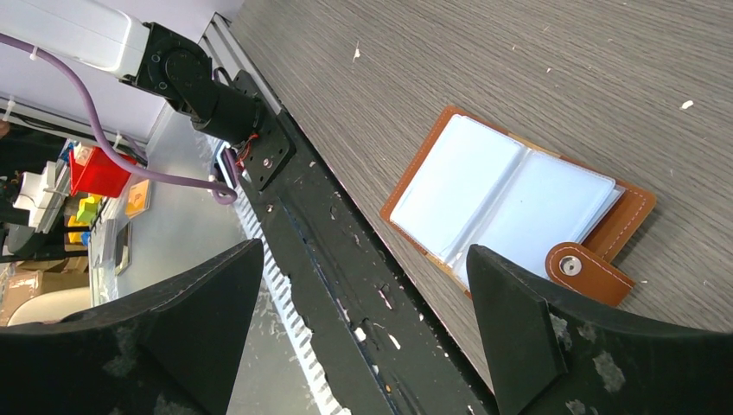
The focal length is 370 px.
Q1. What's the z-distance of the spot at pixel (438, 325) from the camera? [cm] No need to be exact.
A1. 26 cm

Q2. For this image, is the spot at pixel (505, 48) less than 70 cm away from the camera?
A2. yes

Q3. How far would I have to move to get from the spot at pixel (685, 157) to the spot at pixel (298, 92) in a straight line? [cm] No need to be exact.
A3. 36 cm

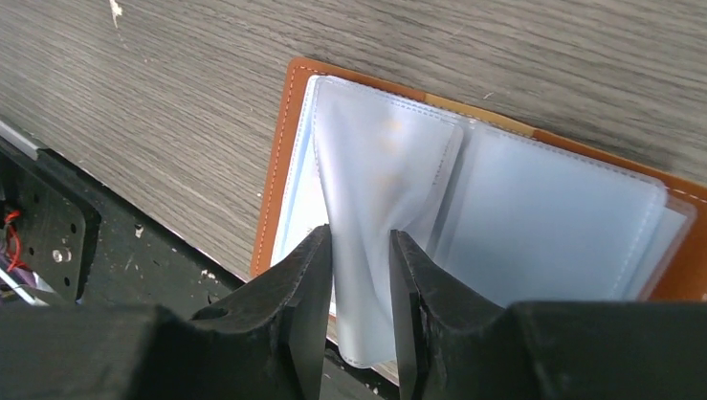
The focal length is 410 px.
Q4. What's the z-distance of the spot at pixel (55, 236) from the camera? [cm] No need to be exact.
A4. 27 cm

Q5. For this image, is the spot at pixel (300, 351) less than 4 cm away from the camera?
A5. no

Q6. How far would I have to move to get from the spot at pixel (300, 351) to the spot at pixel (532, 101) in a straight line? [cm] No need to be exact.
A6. 11 cm

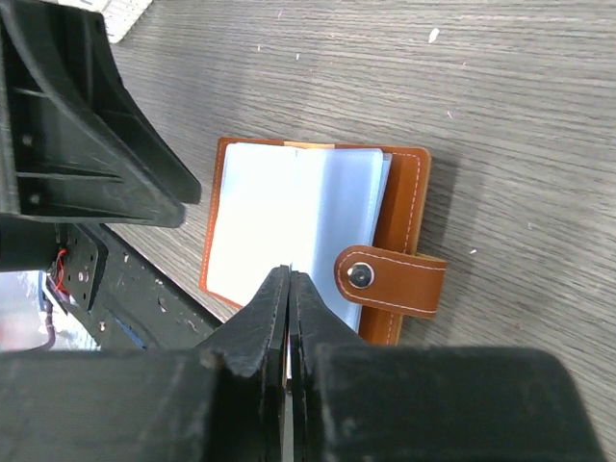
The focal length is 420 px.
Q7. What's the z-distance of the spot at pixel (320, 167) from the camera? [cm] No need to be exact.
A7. 19 cm

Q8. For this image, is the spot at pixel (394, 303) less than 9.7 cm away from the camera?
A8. no

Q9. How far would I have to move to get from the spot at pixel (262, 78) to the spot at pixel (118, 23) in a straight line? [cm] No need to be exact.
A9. 18 cm

